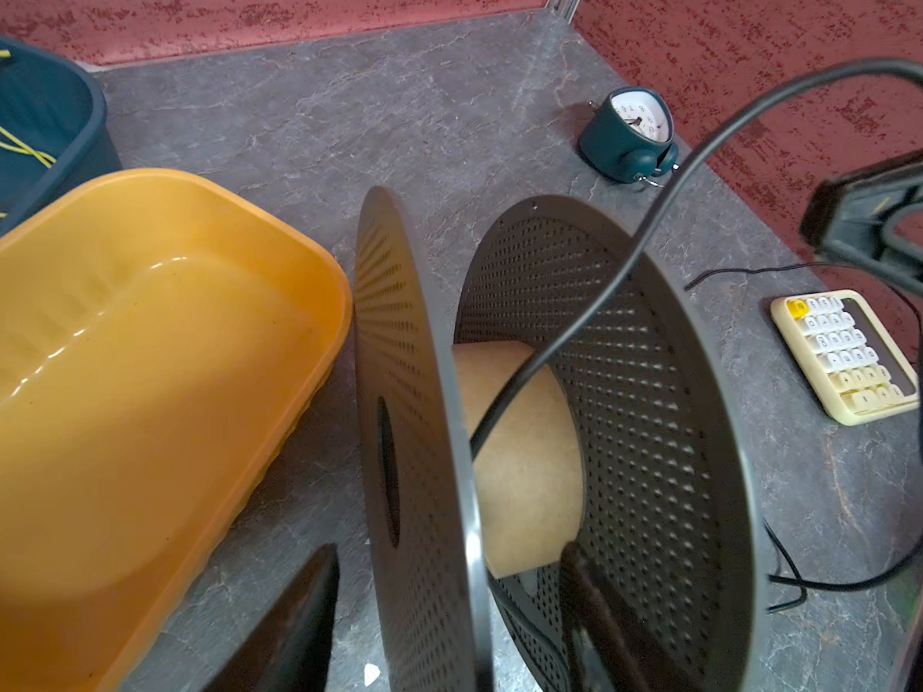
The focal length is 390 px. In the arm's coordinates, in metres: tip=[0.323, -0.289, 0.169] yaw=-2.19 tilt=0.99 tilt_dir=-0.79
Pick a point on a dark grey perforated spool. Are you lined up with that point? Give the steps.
Dark grey perforated spool: pixel (458, 651)
Where the gripper would land if lowered straight down: (444, 569)
Error right in the picture ~ -0.002 m
Error up in the picture ~ -0.013 m
Picture right, in the arm's axes = (cos(yaw), sin(yaw)) = (cos(-2.19), sin(-2.19)) = (-0.580, -0.814)
Picture up, in the arm's axes = (-sin(yaw), cos(yaw)) = (0.814, -0.580)
Move = error right * picture right + error up * picture up = -0.002 * (-0.580, -0.814) + (-0.013) * (0.814, -0.580) = (-0.009, 0.009) m
Target = tip + move = (0.323, -0.289) + (-0.009, 0.009) = (0.314, -0.280) m
Distance to move = sqrt((-0.009)**2 + 0.009**2) = 0.013 m
Lined up (within 0.02 m)? 0.013 < 0.02, so yes
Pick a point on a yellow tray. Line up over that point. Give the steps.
Yellow tray: pixel (113, 363)
Where the gripper would land if lowered straight down: (444, 569)
Error right in the picture ~ -0.167 m
Error up in the picture ~ 0.105 m
Picture right, in the arm's axes = (cos(yaw), sin(yaw)) = (cos(-2.19), sin(-2.19)) = (-0.580, -0.814)
Picture up, in the arm's axes = (-sin(yaw), cos(yaw)) = (0.814, -0.580)
Move = error right * picture right + error up * picture up = -0.167 * (-0.580, -0.814) + 0.105 * (0.814, -0.580) = (0.182, 0.075) m
Target = tip + move = (0.323, -0.289) + (0.182, 0.075) = (0.505, -0.214) m
Distance to move = sqrt(0.182**2 + 0.075**2) = 0.197 m
Lined up to begin with (within 0.02 m)? 0.197 >= 0.02, so no
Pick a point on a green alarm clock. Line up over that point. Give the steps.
Green alarm clock: pixel (624, 142)
Where the gripper would land if lowered straight down: (444, 569)
Error right in the picture ~ 0.222 m
Error up in the picture ~ 0.361 m
Picture right, in the arm's axes = (cos(yaw), sin(yaw)) = (cos(-2.19), sin(-2.19)) = (-0.580, -0.814)
Picture up, in the arm's axes = (-sin(yaw), cos(yaw)) = (0.814, -0.580)
Move = error right * picture right + error up * picture up = 0.222 * (-0.580, -0.814) + 0.361 * (0.814, -0.580) = (0.165, -0.390) m
Target = tip + move = (0.323, -0.289) + (0.165, -0.390) = (0.488, -0.679) m
Distance to move = sqrt(0.165**2 + (-0.390)**2) = 0.423 m
Lined up to begin with (within 0.02 m)? 0.423 >= 0.02, so no
